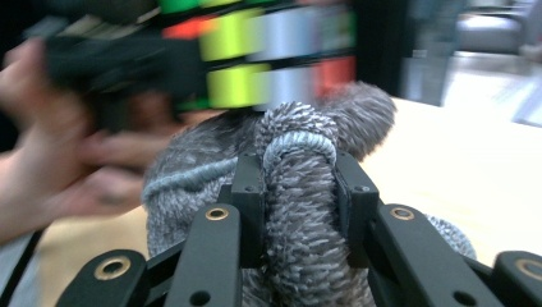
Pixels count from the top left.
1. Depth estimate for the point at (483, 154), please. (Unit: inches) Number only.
13.9
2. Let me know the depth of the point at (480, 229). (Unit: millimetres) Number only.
250
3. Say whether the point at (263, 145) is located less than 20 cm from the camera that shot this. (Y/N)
Y
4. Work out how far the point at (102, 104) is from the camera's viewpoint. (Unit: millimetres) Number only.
161
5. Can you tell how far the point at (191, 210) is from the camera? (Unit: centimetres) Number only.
10.6
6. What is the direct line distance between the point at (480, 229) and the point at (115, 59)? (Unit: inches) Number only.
12.1
